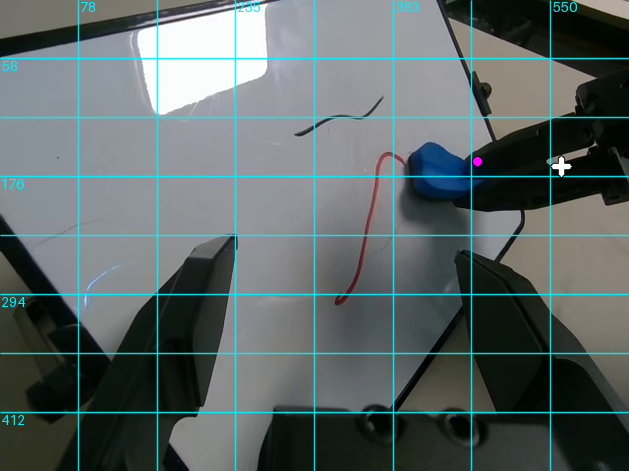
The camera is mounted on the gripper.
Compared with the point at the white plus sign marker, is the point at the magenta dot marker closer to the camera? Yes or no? No.
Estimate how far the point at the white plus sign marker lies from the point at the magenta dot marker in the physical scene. 45 mm.
